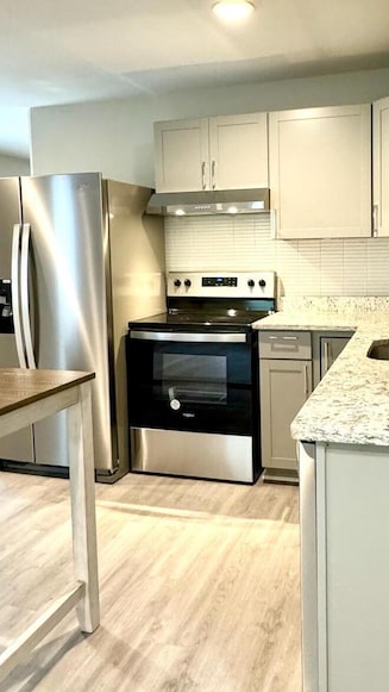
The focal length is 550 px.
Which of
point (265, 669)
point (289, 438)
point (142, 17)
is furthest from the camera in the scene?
point (289, 438)

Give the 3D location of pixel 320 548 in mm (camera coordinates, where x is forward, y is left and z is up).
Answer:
(1245, -282, -437)

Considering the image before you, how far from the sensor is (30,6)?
2.38 metres

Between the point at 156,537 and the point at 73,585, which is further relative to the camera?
the point at 156,537

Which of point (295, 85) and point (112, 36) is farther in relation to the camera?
point (295, 85)

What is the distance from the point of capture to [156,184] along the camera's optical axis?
359 cm

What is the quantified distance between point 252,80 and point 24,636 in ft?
10.1

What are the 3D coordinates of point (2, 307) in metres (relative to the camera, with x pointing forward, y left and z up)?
(3.55, 1.15, 0.25)

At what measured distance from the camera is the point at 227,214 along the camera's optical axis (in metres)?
3.59

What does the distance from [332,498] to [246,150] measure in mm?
2471

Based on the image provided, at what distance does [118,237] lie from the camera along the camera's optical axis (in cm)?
324

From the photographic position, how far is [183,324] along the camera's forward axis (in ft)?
10.4

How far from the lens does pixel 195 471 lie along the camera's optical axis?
3320 mm

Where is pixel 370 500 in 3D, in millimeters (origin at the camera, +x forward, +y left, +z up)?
(1188, -380, -326)

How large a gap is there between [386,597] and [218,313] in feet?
8.34

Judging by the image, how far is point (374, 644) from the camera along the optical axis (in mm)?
1244

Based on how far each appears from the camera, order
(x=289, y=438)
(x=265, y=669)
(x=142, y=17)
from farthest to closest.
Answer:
1. (x=289, y=438)
2. (x=142, y=17)
3. (x=265, y=669)

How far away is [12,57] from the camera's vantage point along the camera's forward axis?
308cm

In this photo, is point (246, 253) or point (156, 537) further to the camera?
point (246, 253)

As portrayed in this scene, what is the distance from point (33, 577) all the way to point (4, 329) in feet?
5.22

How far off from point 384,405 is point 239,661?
1089mm

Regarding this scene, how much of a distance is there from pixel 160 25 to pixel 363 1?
0.95 metres

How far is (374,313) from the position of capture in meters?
3.22
